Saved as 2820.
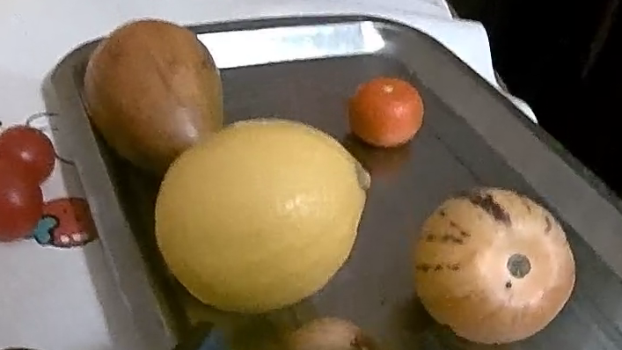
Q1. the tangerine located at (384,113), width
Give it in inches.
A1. 1.3 in

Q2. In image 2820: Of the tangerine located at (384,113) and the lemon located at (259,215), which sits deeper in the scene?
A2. The tangerine

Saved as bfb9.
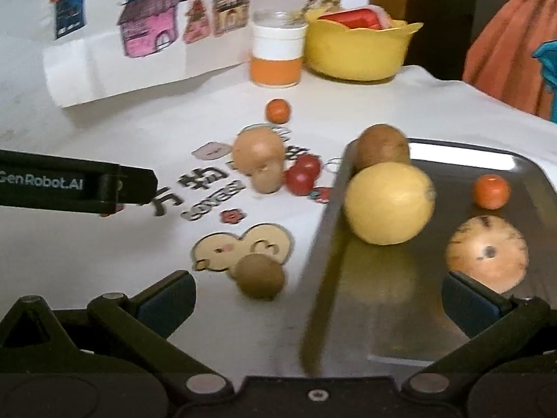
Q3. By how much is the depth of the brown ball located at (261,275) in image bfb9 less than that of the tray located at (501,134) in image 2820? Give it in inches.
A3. 3.8 in

